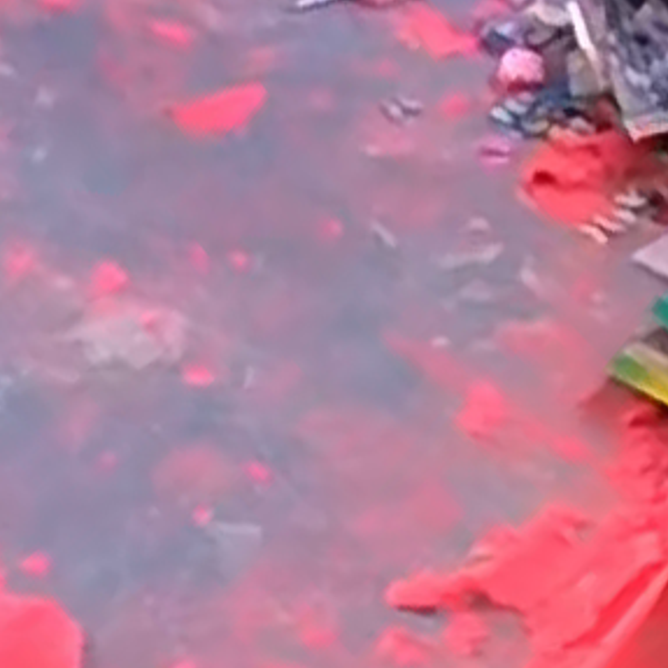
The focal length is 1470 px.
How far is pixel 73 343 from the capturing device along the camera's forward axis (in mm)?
1237

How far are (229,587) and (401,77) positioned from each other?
0.69 metres

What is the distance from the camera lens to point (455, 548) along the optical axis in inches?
43.42

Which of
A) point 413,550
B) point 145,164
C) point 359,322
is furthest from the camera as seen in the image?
point 145,164

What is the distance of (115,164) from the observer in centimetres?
144.2

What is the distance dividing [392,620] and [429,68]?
0.74 m

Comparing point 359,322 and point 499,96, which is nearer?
point 359,322

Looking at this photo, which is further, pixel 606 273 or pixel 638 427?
pixel 606 273

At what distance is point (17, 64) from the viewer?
1.56 m

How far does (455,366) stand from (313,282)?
0.15m

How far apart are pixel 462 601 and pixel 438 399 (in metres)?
0.21

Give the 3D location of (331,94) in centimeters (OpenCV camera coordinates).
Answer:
(-0.4, -23.9, 152.3)

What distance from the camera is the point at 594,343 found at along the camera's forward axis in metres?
1.30

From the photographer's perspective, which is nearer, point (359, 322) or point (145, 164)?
point (359, 322)

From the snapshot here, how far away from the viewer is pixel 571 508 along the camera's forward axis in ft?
3.73

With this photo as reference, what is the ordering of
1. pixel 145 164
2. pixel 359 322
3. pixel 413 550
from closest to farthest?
pixel 413 550 < pixel 359 322 < pixel 145 164

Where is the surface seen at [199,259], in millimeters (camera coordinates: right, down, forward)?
(-122, -67, 1336)

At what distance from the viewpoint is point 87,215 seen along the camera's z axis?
1.39m

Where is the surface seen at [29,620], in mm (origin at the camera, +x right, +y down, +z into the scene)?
(-209, 196, 984)

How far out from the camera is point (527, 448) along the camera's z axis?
1181mm

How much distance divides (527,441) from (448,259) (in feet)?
0.77

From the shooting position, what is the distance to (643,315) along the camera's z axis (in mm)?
1350

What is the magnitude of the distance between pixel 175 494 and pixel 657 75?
27.16 inches
